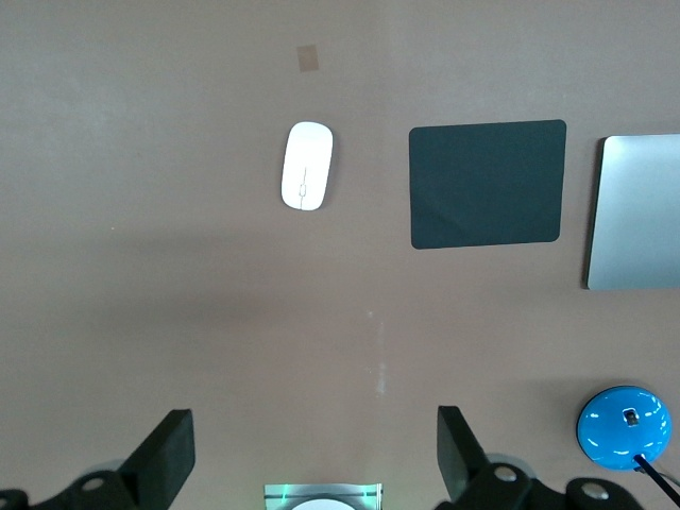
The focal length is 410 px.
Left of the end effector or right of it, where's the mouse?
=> left
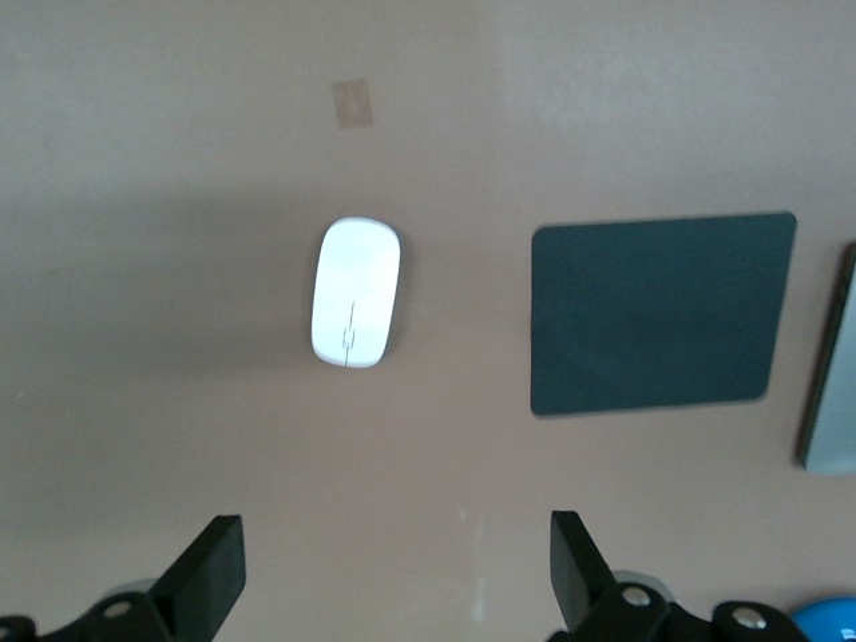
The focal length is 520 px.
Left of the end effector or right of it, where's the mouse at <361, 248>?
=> left
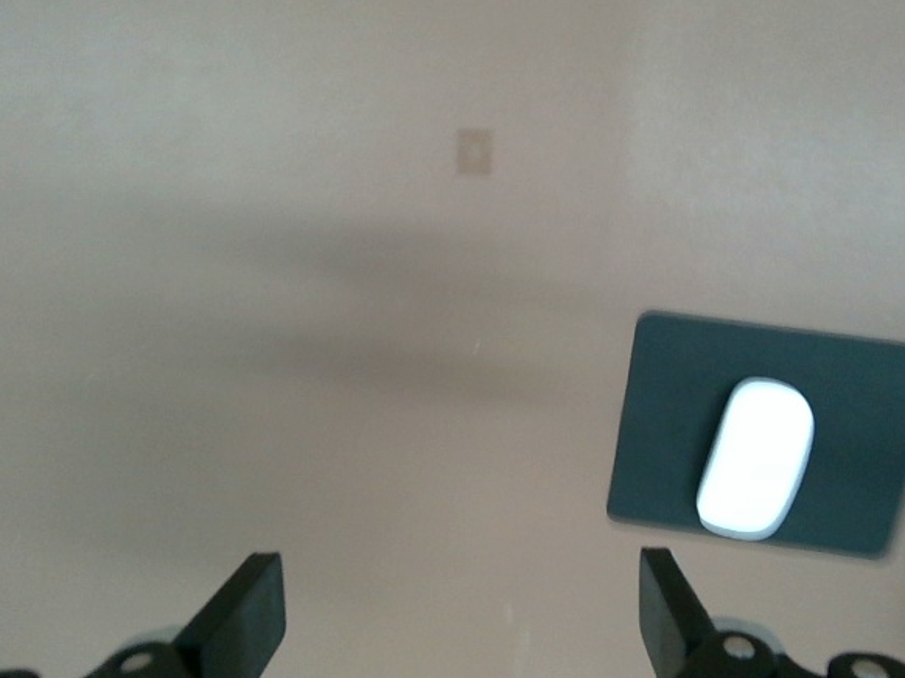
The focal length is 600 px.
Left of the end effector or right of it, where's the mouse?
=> right
